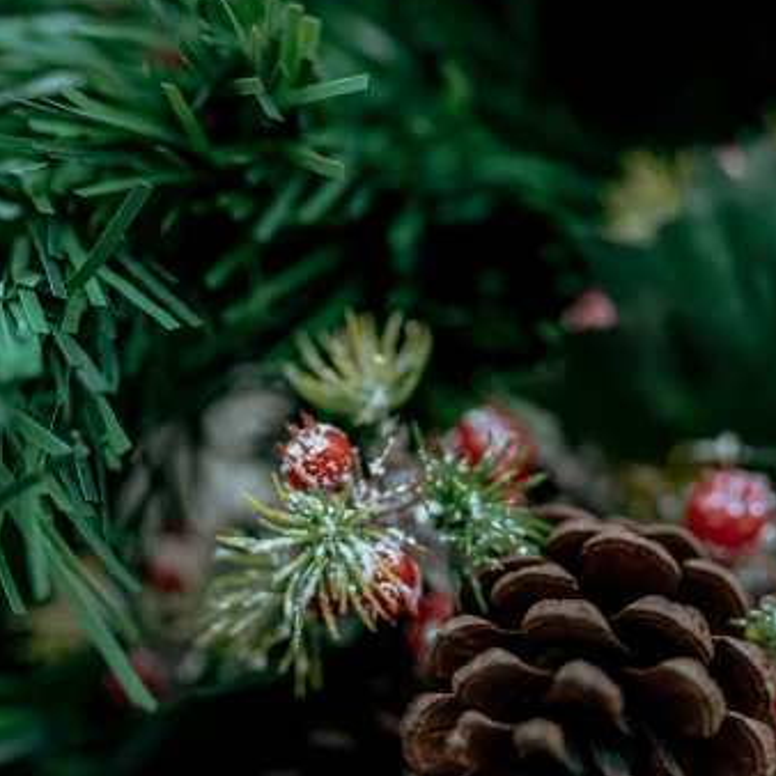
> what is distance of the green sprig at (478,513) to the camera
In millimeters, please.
211 mm
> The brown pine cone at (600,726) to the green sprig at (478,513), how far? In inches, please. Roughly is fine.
1 in
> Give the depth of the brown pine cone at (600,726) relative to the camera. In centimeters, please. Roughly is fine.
21 cm
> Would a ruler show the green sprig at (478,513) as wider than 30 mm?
nope
